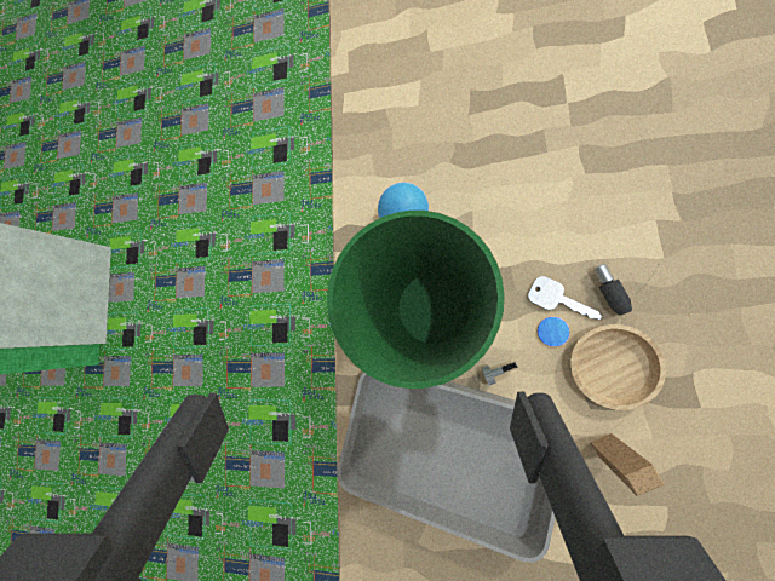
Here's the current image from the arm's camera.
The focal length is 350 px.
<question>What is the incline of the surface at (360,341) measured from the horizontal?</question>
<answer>around 83 degrees</answer>
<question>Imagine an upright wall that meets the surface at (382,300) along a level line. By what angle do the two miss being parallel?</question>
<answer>around 7 degrees</answer>
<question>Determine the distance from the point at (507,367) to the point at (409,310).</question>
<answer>around 8.4cm</answer>
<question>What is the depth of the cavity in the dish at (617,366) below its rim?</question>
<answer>around 0.8cm</answer>
